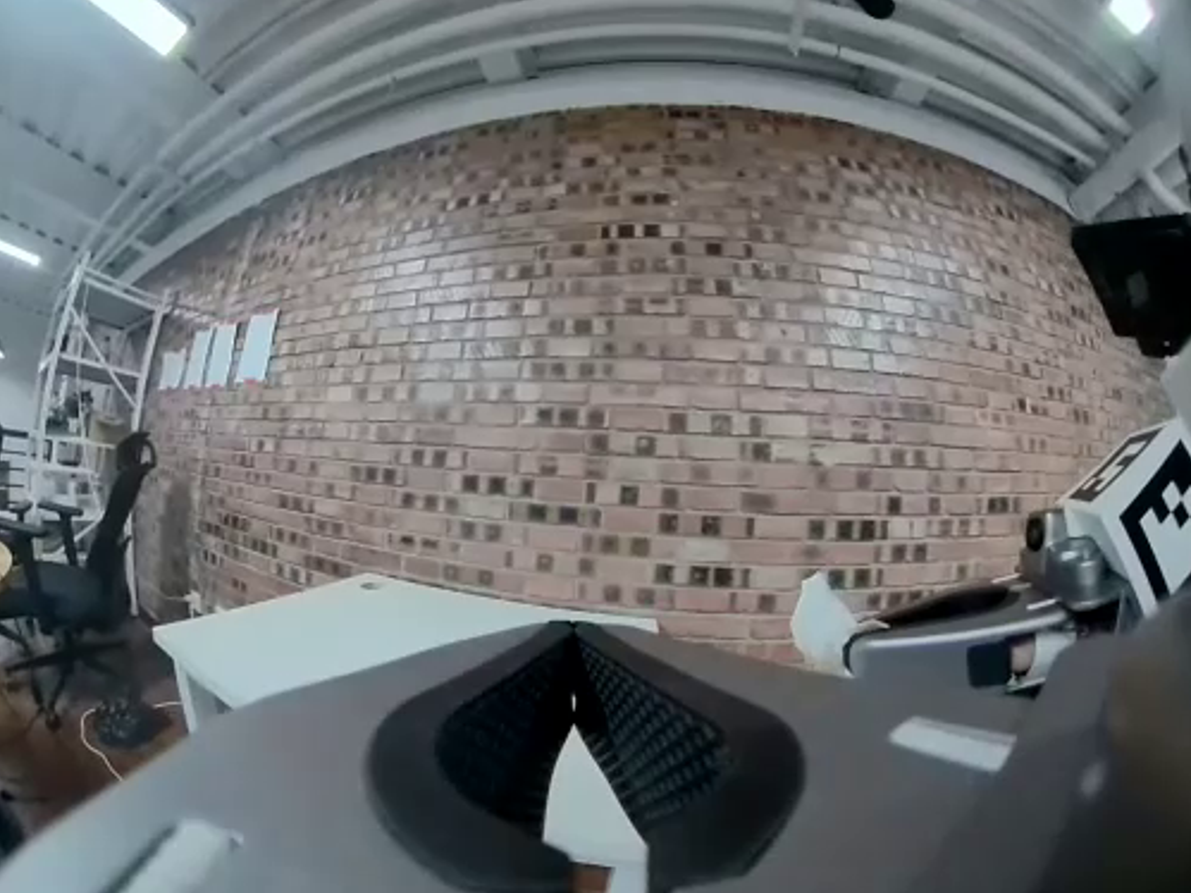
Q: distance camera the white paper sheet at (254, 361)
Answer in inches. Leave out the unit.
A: 45.9
